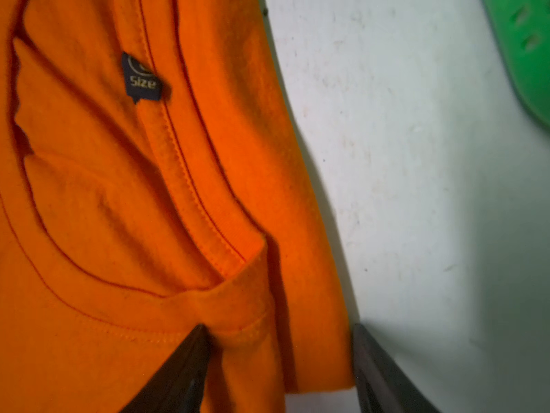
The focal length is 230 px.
displacement to the green basket near 547,57, fingertip origin, gripper axes
Use cm. A rough figure will do. Tell me briefly. -> 7 cm to the right, 9 cm up and 1 cm forward from the fingertips.
How would the gripper need to translate, in its own coordinates, for its tips to touch the orange t-shirt near 134,221? Use cm. A rough figure will do. Tell me briefly. -> 6 cm to the left, 4 cm up and 2 cm forward in the hand's frame.
